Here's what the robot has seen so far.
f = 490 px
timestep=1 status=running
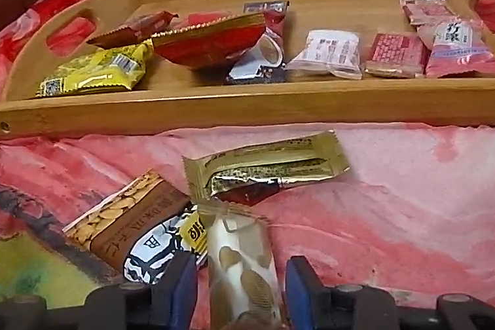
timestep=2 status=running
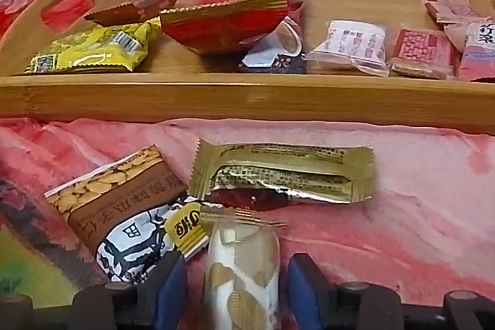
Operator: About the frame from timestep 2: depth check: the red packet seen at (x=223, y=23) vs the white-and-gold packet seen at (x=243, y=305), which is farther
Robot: the red packet
